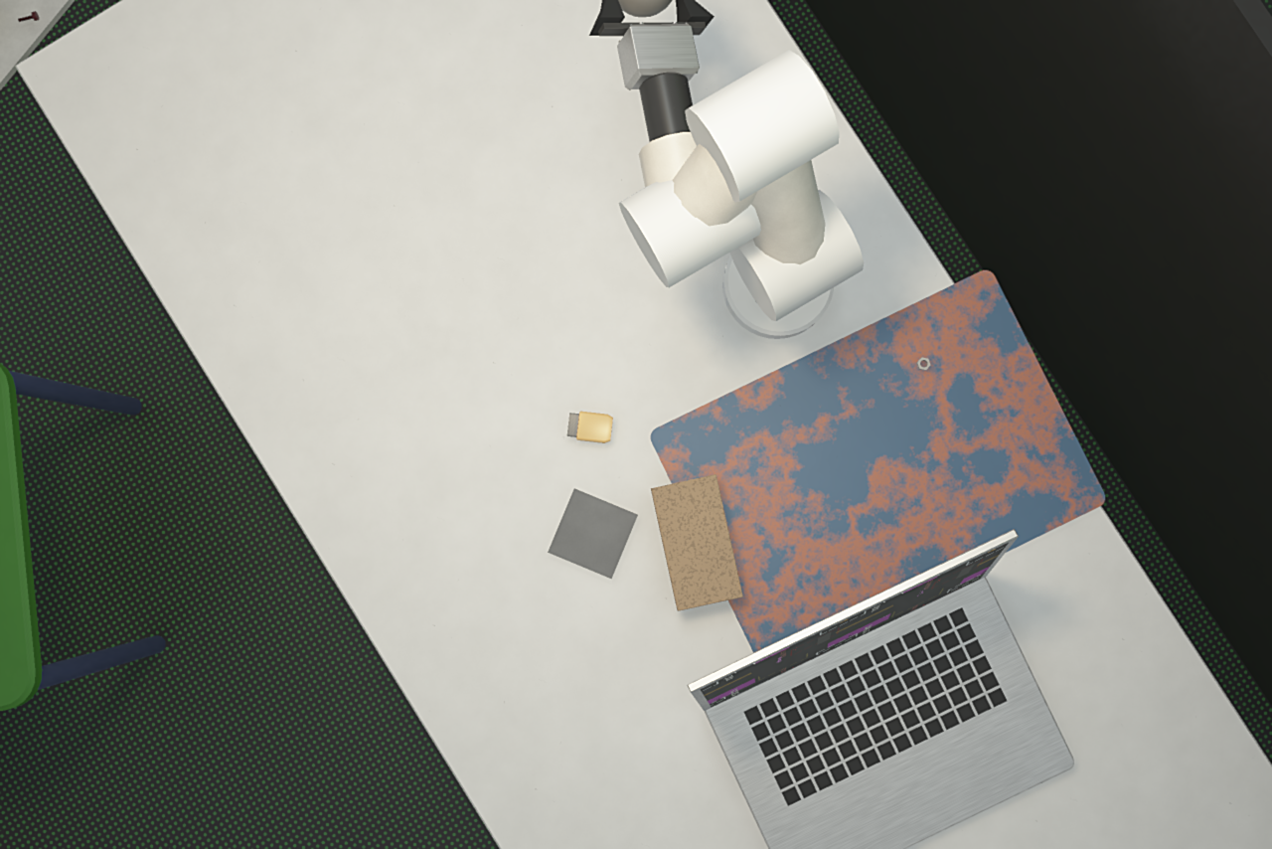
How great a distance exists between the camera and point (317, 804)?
202.7cm

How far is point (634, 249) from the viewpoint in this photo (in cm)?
144.2

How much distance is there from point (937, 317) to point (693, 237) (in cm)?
40.0

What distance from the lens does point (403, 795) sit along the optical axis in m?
2.028

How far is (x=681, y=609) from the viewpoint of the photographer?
1.383 metres

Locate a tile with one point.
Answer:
(592,533)

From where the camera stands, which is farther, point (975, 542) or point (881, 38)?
point (881, 38)

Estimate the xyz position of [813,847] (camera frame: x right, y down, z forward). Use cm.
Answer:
(19.1, 45.4, 138.8)

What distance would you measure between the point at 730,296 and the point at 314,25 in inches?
22.17

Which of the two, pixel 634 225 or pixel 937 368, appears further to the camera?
pixel 937 368

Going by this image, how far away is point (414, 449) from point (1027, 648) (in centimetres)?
70.6

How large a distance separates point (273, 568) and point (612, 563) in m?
0.843

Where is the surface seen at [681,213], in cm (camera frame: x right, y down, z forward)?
(4.0, -18.8, 115.2)

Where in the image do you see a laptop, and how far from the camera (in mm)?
[887,716], 1396 mm

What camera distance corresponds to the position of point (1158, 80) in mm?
1305

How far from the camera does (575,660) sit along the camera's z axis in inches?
55.62

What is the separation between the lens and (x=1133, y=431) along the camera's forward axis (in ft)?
6.239

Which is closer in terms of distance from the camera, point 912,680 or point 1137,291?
point 912,680

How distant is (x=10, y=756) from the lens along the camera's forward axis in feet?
6.667
